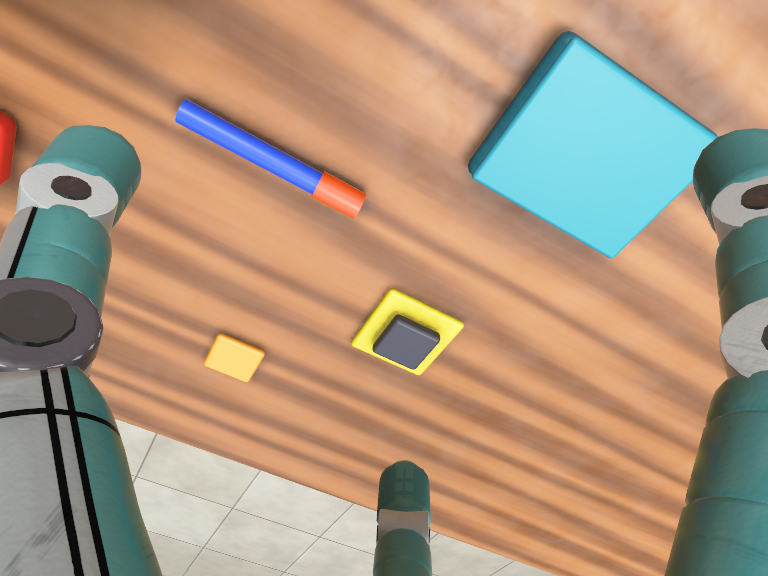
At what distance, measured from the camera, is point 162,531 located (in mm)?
2243

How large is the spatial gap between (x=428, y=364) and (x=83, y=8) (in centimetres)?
38.9

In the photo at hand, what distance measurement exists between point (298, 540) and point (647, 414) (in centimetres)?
205.8

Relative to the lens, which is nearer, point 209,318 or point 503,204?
point 503,204

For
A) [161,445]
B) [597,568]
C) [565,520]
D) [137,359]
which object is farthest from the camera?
[161,445]

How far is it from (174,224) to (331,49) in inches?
7.74

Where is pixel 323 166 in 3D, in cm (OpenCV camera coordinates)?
(-4.6, -9.3, 38.8)

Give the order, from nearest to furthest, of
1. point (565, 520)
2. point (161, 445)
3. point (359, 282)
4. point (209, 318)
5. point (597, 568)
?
point (359, 282) → point (209, 318) → point (565, 520) → point (597, 568) → point (161, 445)

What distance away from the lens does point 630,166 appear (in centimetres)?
34.8

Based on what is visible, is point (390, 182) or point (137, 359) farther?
point (137, 359)

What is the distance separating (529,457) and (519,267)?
10.63 inches

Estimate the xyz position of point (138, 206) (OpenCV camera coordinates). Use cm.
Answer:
(-20.2, -6.7, 41.7)

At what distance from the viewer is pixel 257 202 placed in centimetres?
40.9

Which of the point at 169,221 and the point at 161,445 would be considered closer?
the point at 169,221

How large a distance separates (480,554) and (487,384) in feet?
6.64

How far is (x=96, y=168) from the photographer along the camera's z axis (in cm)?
8.6

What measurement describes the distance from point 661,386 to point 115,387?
0.57 meters

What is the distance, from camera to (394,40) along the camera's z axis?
0.33m

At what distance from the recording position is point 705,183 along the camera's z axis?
89mm

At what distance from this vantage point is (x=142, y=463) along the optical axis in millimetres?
1937

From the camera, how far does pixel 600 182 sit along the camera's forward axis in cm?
35.6

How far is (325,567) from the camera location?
2364 mm

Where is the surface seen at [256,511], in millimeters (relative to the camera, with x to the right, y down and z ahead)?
(-527, 924, 2101)
